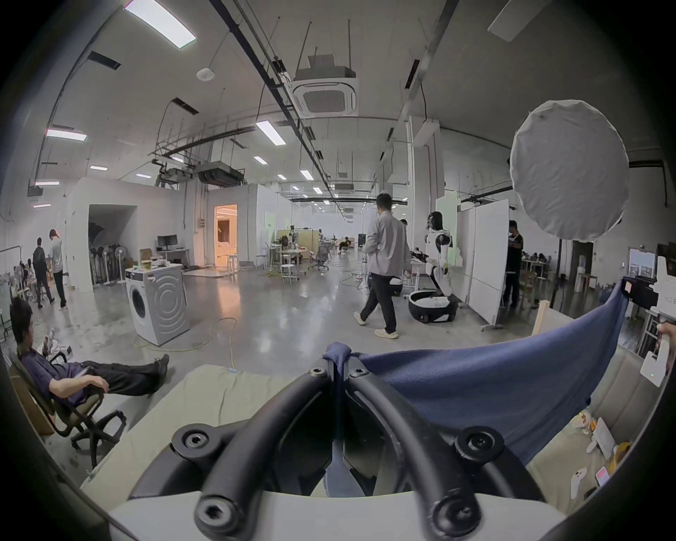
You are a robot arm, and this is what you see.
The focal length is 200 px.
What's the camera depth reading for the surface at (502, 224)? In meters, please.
2.03
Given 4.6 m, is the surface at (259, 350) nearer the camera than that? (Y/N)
Y
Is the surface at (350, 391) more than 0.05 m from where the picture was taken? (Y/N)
Y
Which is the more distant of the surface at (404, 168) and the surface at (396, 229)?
surface at (404, 168)
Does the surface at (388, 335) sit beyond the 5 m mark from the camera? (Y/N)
N
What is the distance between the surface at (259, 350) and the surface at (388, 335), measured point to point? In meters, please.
1.47
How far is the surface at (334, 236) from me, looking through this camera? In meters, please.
7.00
